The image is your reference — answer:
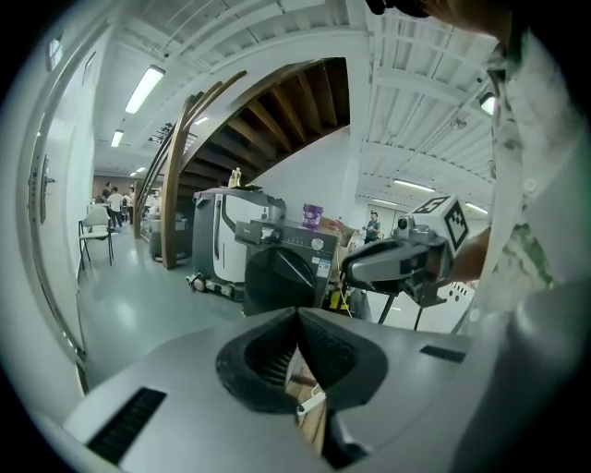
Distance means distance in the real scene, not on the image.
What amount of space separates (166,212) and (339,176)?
8.395 ft

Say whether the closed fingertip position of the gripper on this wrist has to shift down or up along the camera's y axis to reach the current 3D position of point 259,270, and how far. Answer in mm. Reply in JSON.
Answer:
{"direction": "down", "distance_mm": 163}

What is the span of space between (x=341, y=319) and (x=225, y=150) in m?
2.162

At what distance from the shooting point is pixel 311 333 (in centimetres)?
8.6

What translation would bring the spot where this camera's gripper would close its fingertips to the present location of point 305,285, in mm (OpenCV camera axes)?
(55, 233, 702)

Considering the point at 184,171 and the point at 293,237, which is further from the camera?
the point at 184,171

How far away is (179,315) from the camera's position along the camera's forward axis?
0.913 meters

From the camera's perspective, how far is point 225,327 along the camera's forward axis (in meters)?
0.071

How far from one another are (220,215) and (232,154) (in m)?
1.193

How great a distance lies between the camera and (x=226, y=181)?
217.1cm

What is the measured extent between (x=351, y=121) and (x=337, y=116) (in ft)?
1.126

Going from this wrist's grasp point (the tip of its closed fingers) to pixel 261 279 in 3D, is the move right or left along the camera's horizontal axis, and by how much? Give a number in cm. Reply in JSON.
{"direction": "left", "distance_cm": 23.3}

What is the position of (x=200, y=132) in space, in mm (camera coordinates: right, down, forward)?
(-1138, -1288, 1252)

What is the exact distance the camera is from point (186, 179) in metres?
1.600

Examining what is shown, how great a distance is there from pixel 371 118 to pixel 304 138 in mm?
1176

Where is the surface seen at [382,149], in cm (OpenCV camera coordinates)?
(188.4, -191.6, 238.4)

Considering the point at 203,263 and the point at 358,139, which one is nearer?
the point at 203,263

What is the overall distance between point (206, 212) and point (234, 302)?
0.938 meters

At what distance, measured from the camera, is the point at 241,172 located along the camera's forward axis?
2.183 m

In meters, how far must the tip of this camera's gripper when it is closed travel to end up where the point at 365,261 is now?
0.095

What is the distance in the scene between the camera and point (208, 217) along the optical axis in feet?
3.812

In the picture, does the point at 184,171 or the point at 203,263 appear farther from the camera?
the point at 184,171

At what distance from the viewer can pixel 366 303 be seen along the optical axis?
155.1 cm

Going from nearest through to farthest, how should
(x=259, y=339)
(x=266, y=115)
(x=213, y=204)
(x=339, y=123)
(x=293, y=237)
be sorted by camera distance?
(x=259, y=339) → (x=293, y=237) → (x=213, y=204) → (x=266, y=115) → (x=339, y=123)

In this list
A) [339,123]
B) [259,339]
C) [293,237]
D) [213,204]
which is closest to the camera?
[259,339]

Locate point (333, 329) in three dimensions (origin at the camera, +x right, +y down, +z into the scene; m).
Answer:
(0.023, 0.053, 0.071)

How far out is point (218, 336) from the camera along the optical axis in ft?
0.198
